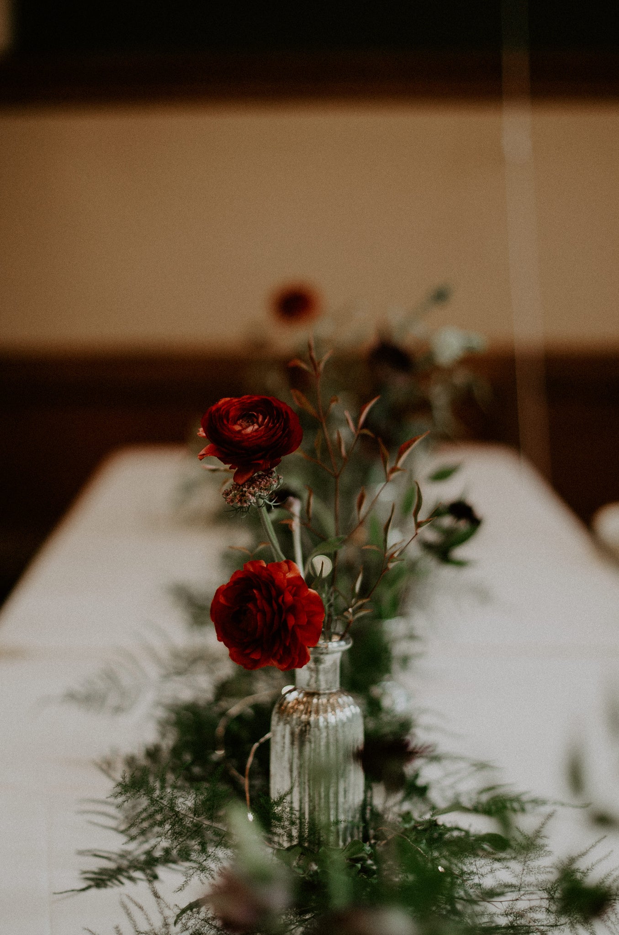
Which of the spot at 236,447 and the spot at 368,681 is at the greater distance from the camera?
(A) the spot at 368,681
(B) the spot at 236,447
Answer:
A
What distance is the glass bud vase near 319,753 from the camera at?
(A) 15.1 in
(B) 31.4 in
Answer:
B
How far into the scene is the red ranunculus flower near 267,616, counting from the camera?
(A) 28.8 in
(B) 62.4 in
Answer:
A
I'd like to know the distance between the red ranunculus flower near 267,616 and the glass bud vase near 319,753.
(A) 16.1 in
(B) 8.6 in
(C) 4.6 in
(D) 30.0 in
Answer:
C
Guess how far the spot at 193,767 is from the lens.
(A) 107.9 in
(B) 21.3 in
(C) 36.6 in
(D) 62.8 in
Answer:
C
